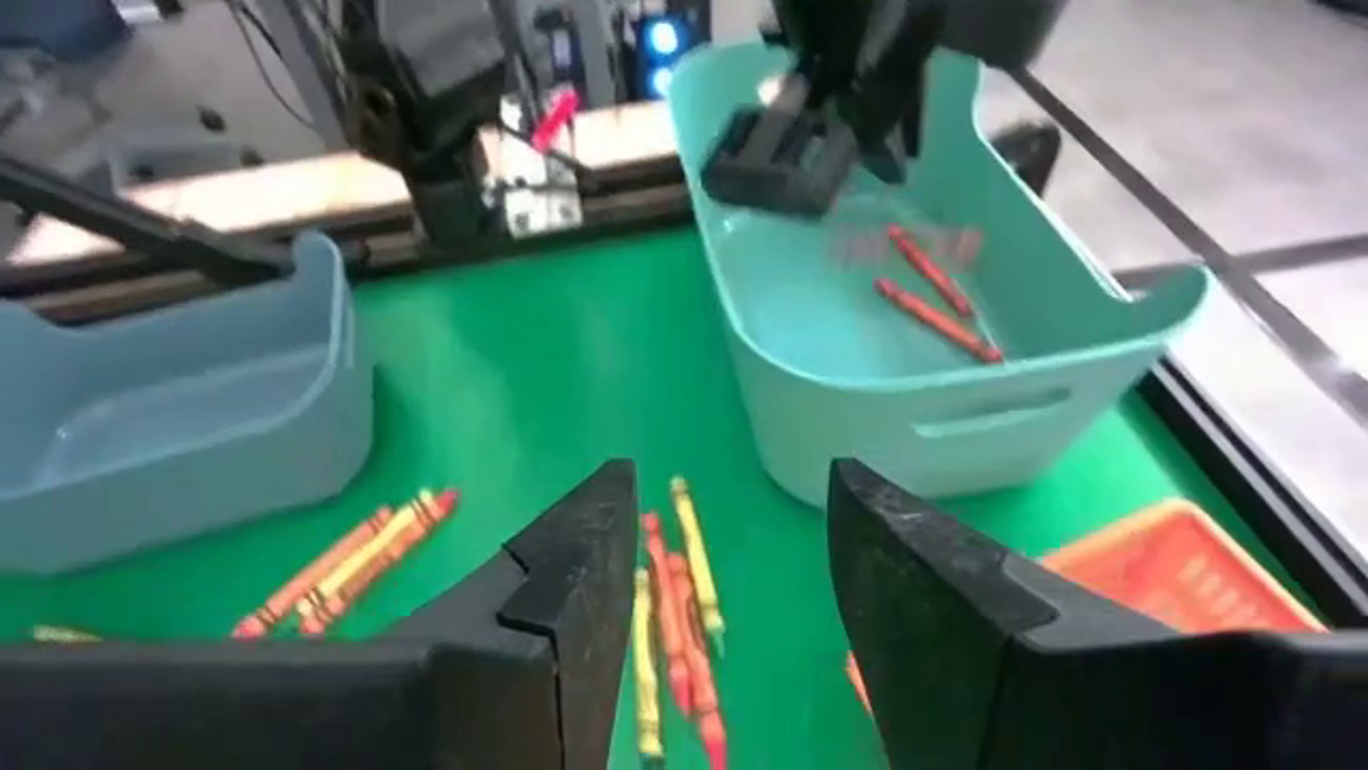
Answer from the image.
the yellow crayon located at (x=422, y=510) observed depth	347 mm
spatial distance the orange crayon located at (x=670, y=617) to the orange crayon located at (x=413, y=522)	138 mm
